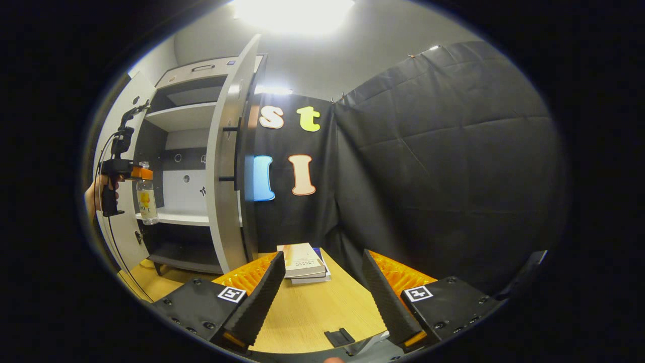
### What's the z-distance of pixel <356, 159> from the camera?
100.0 cm

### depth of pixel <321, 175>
114.4 cm

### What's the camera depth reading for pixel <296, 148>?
104.6 cm

